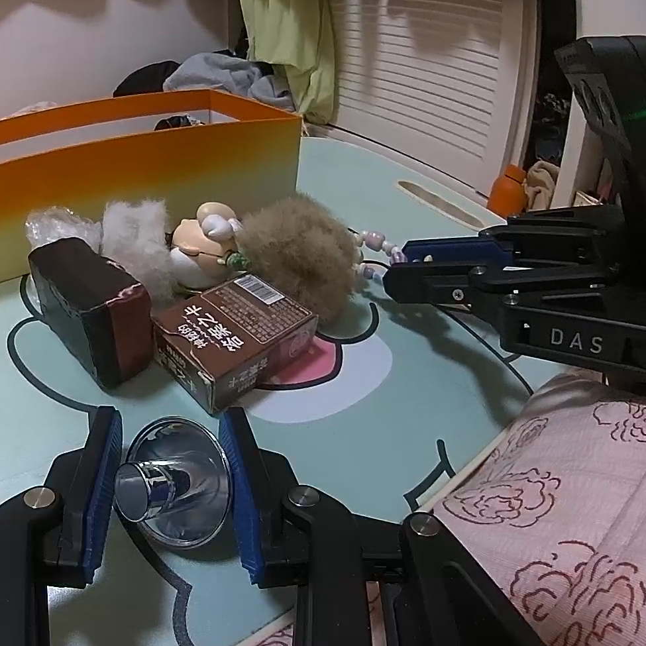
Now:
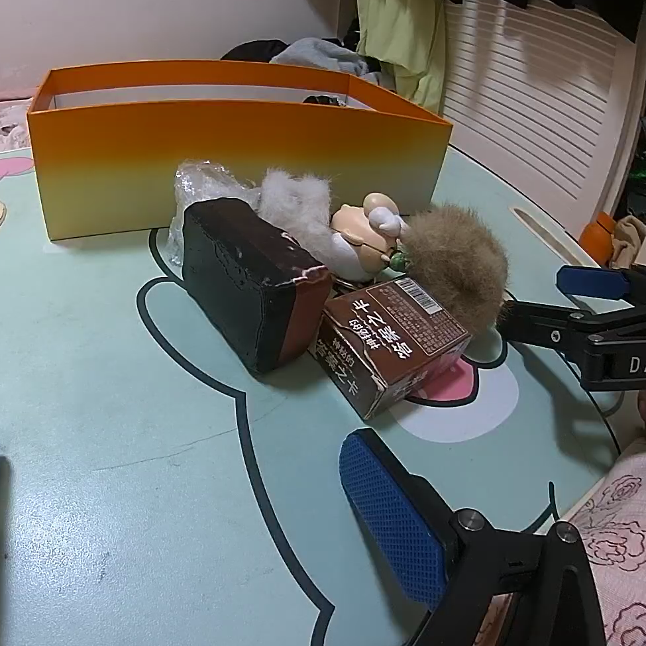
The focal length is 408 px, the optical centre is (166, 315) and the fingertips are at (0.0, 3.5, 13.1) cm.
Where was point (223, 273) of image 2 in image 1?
[60, 306]
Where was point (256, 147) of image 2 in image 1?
[109, 182]
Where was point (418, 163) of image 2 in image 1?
[273, 161]
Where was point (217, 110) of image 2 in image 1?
[67, 157]
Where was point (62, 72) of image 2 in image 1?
out of view
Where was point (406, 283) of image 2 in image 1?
[246, 280]
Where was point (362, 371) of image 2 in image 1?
[193, 370]
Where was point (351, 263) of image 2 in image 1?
[193, 272]
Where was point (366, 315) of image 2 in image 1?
[197, 318]
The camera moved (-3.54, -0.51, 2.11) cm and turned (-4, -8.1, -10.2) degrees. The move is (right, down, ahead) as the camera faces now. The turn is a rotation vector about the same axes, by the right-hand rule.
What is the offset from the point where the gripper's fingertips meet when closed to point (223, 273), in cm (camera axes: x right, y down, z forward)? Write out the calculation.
In image 1: (60, 306)
Lens distortion: small
Without the rotation = (60, 306) rotated by (4, 8.1, 10.2) degrees = (125, 265)
Disparity in x = 125 - 223 = -98 px
Pixels from centre = 125 - 166 = -41 px
Depth = (focal length * move right - pixels from centre * move ahead) / disparity = (408 * (-3.54) - (-41) * 2.11) / (-98) = (-1444.32 - (-86.51)) / (-98) = -1357.81 / (-98) = 13.9 cm
Right of the camera = (x - centre x) * depth / focal length = (223 - 166) * 13.9 / 408 = 1.9 cm
Down from the camera = (y - centre y) * depth / focal length = (273 - 315) * 13.9 / 408 = -1.4 cm
From the fingertips = (right, down, depth) - fingertips = (1.9, -1.4, 13.9) - (0.0, 3.5, 13.1) = (1.9, -4.9, 0.8) cm
Is that point where the fingertips would close? no
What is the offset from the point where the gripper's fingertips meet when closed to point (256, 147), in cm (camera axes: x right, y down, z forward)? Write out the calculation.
In image 1: (109, 182)
Lens distortion: too large to triangulate
Estimated depth: about 18.0 cm
Right of the camera: about 4.3 cm
Down from the camera: about -8.1 cm
From the fingertips = (right, down, depth) - fingertips = (4.3, -8.1, 18.0) - (0.0, 3.5, 13.1) = (4.3, -11.6, 4.9) cm
Is that point where the fingertips would close? no
